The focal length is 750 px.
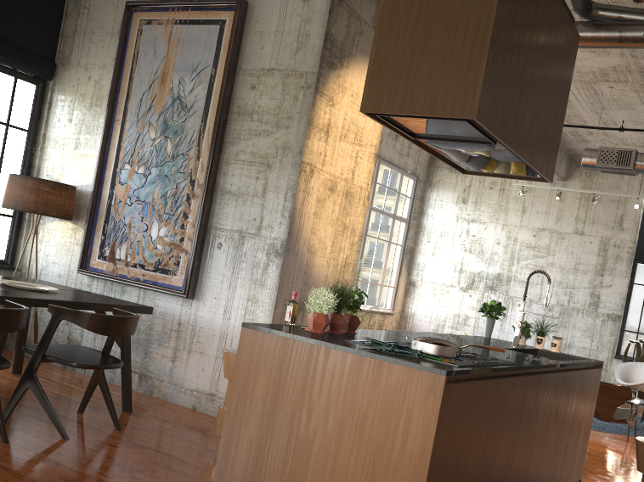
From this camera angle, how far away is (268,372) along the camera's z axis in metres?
4.11

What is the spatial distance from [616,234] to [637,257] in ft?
2.25

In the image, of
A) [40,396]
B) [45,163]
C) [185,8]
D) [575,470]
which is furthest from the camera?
[45,163]

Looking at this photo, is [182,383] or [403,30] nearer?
[403,30]

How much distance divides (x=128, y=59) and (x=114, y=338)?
141 inches

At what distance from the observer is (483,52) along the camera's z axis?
3786 millimetres

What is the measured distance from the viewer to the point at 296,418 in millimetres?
3980

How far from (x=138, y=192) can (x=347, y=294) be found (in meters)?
4.27

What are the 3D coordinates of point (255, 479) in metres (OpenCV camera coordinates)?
(-0.37, 1.31, 4.06)

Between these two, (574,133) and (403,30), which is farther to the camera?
(574,133)

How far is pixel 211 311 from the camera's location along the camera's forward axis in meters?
7.67

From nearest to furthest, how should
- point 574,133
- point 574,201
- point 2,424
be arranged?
1. point 2,424
2. point 574,133
3. point 574,201

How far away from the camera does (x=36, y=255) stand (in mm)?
8594

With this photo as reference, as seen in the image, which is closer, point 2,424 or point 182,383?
point 2,424

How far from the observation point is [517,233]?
17.5 meters

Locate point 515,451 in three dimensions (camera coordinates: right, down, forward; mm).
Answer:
(1290, 1409, 4923)

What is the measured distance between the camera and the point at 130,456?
5.60 metres

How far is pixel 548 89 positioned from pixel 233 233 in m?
3.82

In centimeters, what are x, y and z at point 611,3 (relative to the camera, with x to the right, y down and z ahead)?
(333, -273, 874)

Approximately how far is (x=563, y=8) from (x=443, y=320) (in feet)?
45.6

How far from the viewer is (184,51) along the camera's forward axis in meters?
8.21

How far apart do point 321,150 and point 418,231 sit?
1144 cm

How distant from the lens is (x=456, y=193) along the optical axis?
1842 centimetres
